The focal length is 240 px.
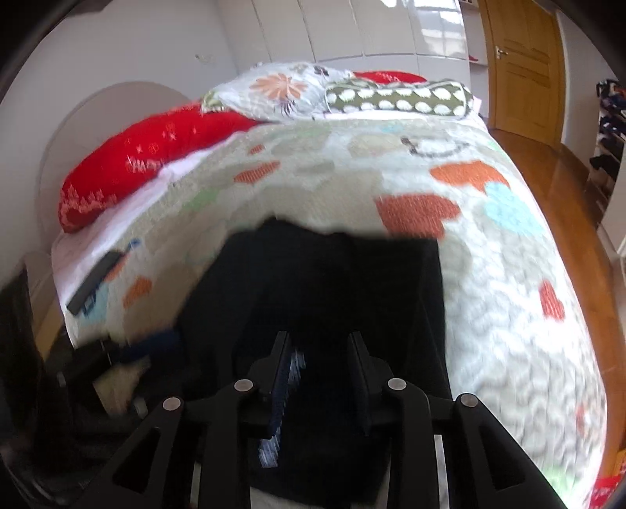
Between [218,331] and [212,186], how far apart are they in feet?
1.227

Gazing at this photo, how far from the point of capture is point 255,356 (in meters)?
0.133

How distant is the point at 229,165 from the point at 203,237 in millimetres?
269

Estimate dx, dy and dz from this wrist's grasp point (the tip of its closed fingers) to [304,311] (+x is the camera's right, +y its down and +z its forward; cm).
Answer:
(-0.7, -1.6, 1.6)

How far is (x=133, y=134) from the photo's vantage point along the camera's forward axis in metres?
0.569

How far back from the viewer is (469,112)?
428 mm

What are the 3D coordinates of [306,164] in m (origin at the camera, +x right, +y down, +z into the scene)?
(-0.013, -0.190, 0.376)

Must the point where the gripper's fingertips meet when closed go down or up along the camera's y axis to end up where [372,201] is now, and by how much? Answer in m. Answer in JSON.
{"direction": "up", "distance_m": 0.124}

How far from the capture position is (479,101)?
74.6cm

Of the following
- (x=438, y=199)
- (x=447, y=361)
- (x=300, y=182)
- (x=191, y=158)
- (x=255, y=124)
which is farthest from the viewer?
(x=255, y=124)

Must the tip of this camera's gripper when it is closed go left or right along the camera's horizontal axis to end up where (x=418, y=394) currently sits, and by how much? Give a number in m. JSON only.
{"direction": "right", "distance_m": 0.034}

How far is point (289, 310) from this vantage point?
147 millimetres

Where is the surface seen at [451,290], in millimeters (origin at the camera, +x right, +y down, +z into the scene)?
(109, 10, 169)

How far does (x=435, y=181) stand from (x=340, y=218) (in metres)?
0.135

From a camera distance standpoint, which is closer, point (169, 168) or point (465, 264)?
point (465, 264)

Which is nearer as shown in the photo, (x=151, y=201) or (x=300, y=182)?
(x=300, y=182)

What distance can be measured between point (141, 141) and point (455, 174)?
915 mm

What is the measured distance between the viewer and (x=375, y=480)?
0.284 ft

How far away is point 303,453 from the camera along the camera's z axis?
96 millimetres

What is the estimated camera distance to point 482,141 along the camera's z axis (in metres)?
0.330

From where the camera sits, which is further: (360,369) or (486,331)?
(486,331)

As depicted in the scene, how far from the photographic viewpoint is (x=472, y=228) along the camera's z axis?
20.2 cm

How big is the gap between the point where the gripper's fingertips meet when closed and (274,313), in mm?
35

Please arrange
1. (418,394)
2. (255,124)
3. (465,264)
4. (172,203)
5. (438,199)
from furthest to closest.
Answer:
(255,124) > (172,203) > (438,199) > (465,264) > (418,394)

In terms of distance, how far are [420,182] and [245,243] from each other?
21.8 centimetres

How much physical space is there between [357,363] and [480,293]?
13.7 cm

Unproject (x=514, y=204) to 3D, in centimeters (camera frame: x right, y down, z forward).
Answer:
(24.3, -8.9, 20.8)
